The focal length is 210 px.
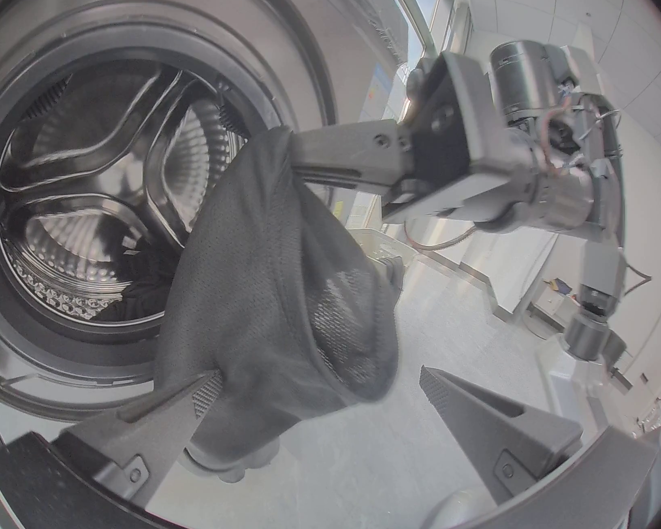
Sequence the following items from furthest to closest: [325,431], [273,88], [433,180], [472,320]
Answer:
[472,320], [325,431], [273,88], [433,180]

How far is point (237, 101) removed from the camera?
0.144 m

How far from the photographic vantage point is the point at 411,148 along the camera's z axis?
0.286 feet

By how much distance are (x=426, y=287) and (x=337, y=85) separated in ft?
5.198

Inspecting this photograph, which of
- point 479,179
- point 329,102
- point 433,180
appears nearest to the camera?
point 479,179

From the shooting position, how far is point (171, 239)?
39.4 cm

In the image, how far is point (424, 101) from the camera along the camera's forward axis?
0.074 meters

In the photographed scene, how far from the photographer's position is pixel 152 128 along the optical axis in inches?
9.93

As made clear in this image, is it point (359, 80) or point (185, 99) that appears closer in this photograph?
point (359, 80)

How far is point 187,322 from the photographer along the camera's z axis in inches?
3.24

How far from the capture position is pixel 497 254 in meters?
1.959

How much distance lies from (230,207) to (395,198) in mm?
77

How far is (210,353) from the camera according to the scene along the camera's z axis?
0.289 feet

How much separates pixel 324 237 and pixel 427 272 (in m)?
2.044

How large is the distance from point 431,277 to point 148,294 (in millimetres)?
1975

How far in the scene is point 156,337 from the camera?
21.2 cm

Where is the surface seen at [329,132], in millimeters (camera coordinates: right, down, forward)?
(0, -61, 87)

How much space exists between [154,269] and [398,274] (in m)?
0.599

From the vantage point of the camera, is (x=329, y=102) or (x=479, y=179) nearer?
(x=479, y=179)

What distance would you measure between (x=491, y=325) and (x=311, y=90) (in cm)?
182.1

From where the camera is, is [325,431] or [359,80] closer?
[359,80]

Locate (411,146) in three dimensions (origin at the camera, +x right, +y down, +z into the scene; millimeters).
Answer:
(38, -54, 87)

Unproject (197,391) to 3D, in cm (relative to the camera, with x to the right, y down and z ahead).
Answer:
(-5.5, 5.4, 7.0)
